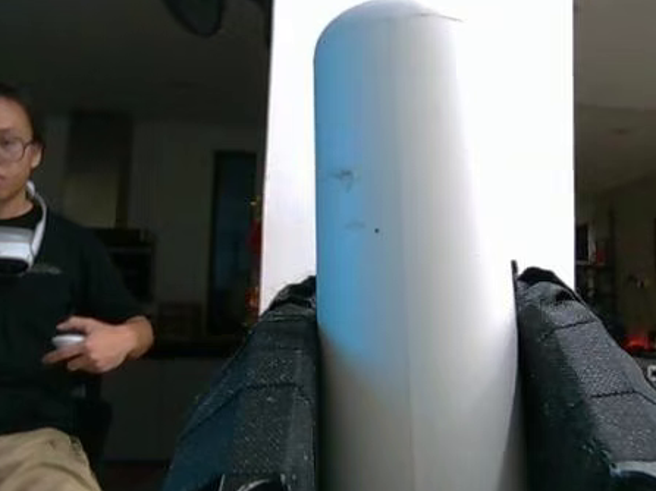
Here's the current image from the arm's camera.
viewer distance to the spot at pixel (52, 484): 114.3 centimeters.
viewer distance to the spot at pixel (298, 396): 6.7 centimeters.
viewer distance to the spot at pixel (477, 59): 8.3 centimeters.
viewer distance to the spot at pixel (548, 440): 6.7 centimeters.
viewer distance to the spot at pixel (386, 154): 7.8 centimeters.
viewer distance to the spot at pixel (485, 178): 8.0 centimeters.
